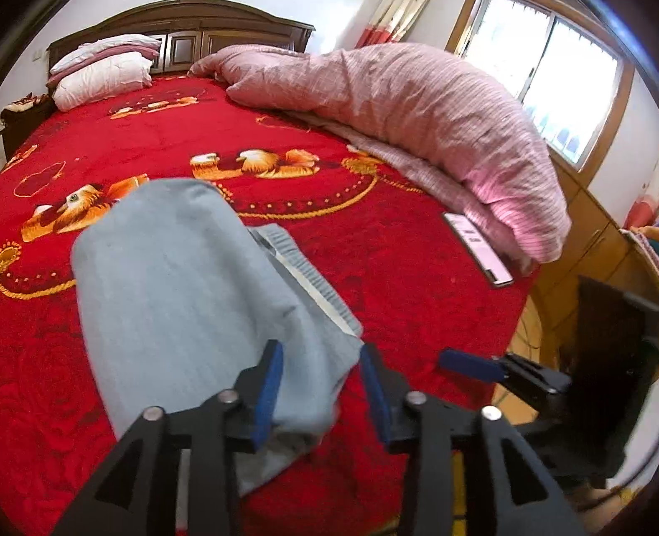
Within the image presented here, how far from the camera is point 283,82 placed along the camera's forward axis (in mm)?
489

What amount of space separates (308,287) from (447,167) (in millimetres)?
402

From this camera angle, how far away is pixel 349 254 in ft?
0.864

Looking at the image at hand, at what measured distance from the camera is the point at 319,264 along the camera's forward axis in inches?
9.50

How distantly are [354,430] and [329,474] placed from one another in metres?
0.036

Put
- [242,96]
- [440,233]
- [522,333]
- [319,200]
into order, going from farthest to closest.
[522,333] > [242,96] > [440,233] > [319,200]

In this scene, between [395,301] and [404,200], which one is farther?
[404,200]

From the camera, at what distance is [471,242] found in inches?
15.03

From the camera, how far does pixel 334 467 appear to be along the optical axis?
0.126m

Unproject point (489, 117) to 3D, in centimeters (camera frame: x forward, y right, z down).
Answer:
(31.1, 27.0, -25.5)

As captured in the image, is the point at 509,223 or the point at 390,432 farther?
the point at 509,223

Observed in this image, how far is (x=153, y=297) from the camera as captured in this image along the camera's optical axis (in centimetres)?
12.4

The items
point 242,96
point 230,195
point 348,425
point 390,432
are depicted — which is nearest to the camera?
point 390,432

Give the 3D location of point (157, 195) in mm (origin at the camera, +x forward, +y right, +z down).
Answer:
(159, -132, -58)

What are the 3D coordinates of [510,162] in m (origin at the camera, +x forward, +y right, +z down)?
(0.302, 0.285, -0.170)

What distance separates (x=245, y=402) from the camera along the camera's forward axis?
2.84 inches

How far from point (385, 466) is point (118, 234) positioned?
0.244m

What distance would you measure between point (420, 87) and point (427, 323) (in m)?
0.433

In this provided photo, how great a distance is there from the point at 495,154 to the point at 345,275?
328 mm

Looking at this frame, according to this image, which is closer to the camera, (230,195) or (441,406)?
(441,406)

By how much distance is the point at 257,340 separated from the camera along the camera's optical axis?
0.136 meters

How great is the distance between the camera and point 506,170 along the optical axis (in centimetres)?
31.3

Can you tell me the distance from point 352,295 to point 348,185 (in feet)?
0.687
